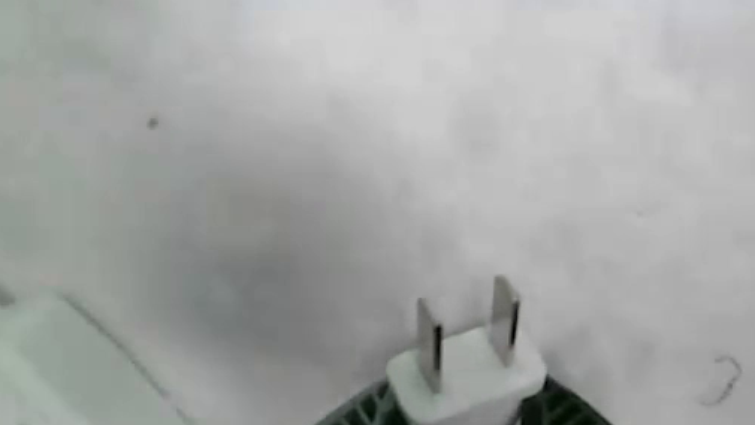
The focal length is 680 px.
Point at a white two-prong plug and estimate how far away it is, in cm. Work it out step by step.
Position in the image: (461, 385)
Opposite edges: (410, 422), (544, 366)
Size in pixels = √((544 - 410)² + (422 - 366)²) = 145 px
True size ≈ 2.6 cm
Depth = focal length × true size / size in pixels = 680 × 2.6 / 145 = 12.2 cm
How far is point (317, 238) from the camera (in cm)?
13.2
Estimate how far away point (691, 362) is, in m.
0.144
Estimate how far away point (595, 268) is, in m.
0.133
